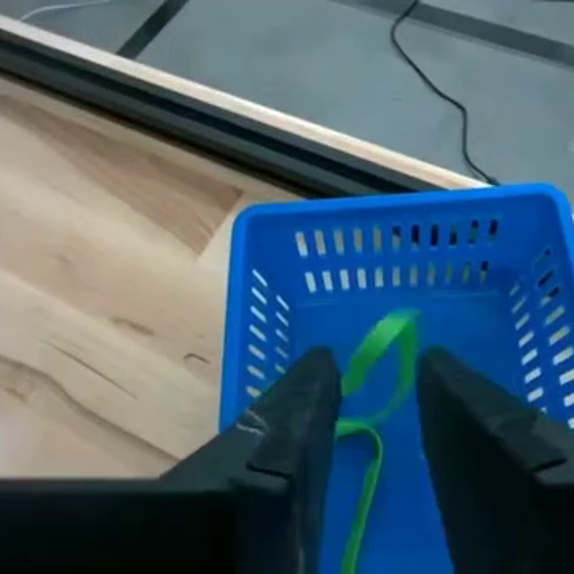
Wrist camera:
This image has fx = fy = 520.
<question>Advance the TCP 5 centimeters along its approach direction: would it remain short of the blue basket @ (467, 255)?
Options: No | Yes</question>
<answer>Yes</answer>
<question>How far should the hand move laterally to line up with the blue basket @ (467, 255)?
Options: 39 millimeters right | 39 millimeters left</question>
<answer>39 millimeters right</answer>
